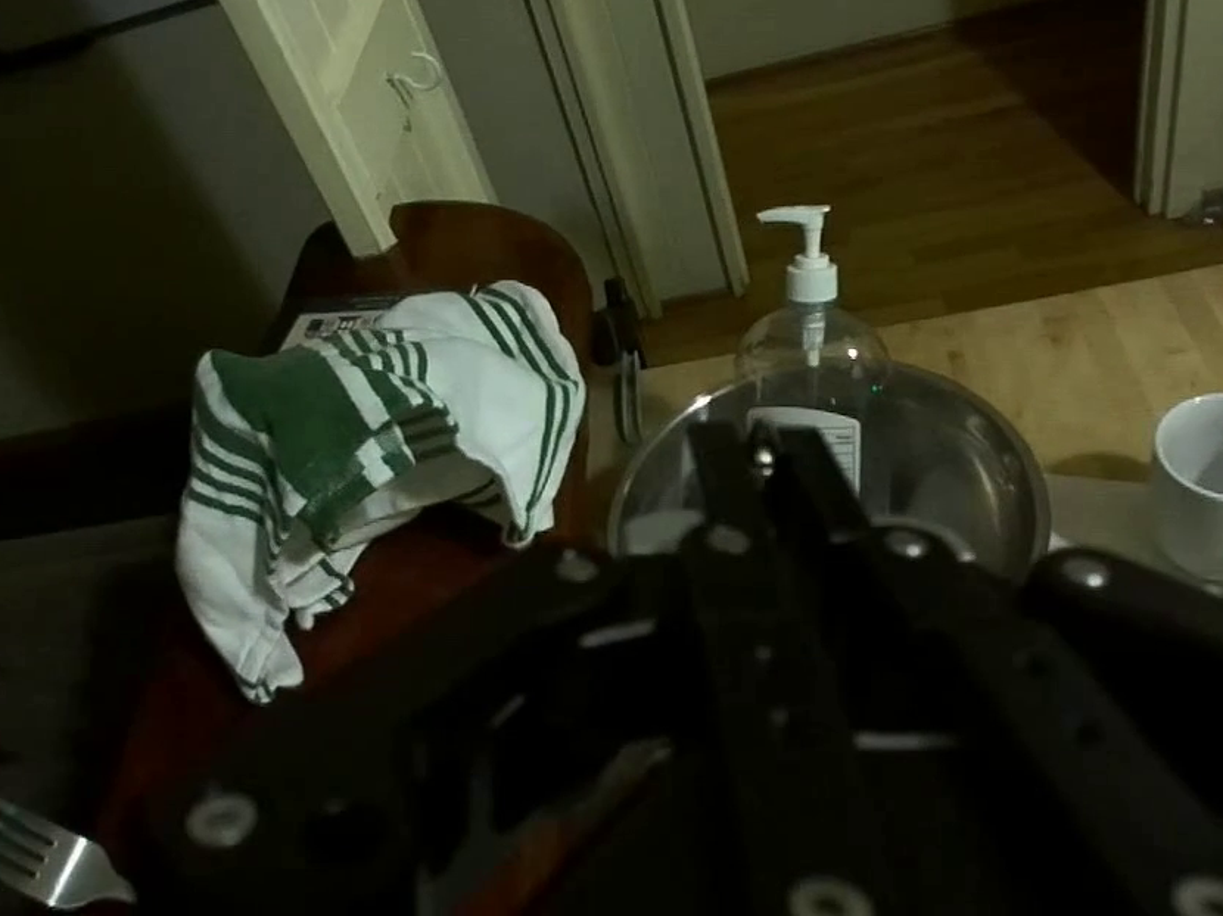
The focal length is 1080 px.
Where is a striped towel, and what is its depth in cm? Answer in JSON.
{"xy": [482, 401], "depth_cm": 62.4}
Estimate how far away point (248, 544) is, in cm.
60.2
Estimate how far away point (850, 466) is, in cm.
65.4
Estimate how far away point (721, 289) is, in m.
2.491
